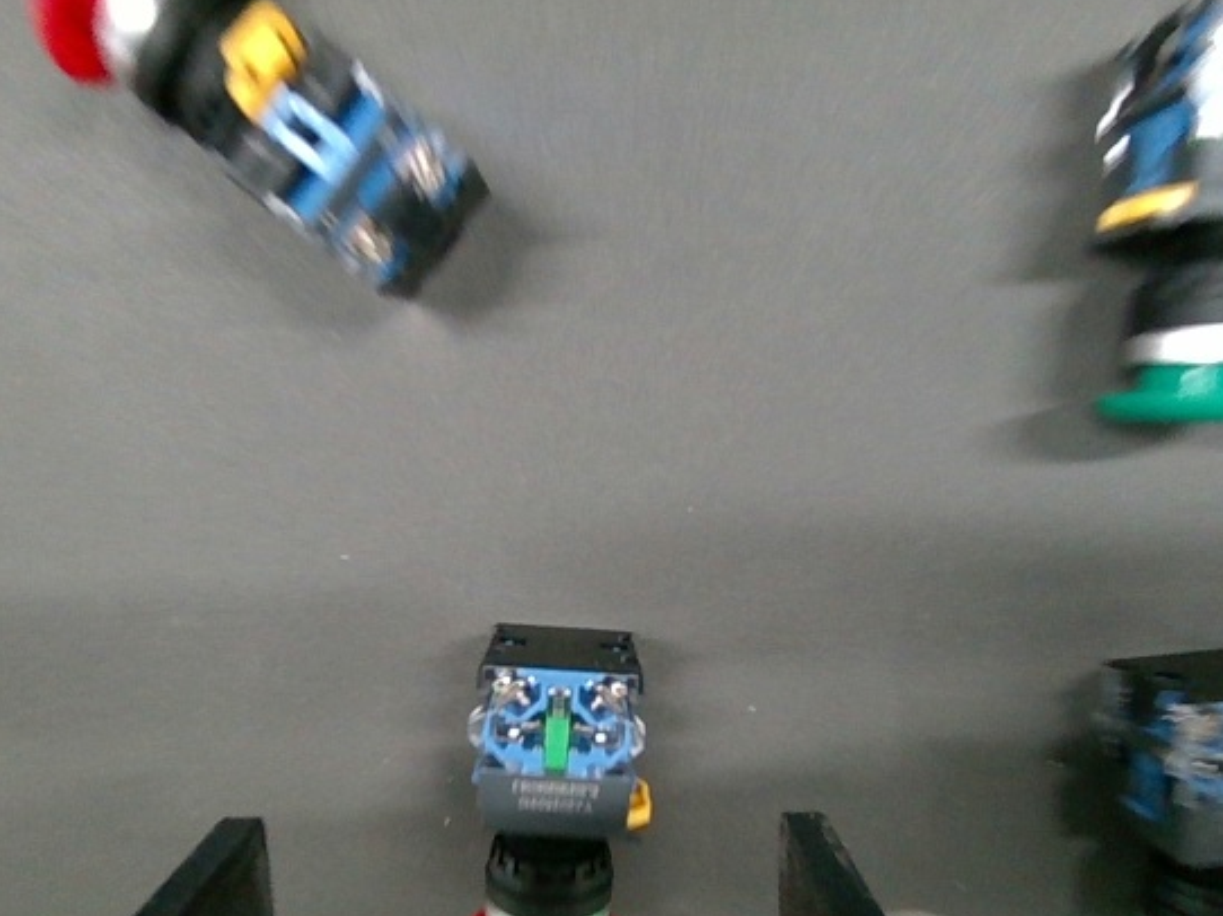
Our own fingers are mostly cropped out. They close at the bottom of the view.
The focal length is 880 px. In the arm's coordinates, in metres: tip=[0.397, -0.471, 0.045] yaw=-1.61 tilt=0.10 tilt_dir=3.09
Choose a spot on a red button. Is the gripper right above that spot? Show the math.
Red button: at (558, 838)
Spot straight below the gripper: (531, 838)
Offset right in the image ≈ 0.005 m
Offset up in the image ≈ -0.001 m
Image right, in the arm's axes = (cos(yaw), sin(yaw)) = (cos(-1.61), sin(-1.61)) = (-0.039, -0.999)
Image up, in the arm's axes = (-sin(yaw), cos(yaw)) = (0.999, -0.039)
Move = offset right * image right + offset up * image up = 0.005 * (-0.039, -0.999) + (-0.001) * (0.999, -0.039) = (-0.001, -0.005) m
Goal = tip + move = (0.397, -0.471) + (-0.001, -0.005) = (0.396, -0.476) m
Distance to move = sqrt((-0.001)^2 + (-0.005)^2) = 0.005 m
Lined up (within 0.02 m)? 0.005 < 0.02, so yes
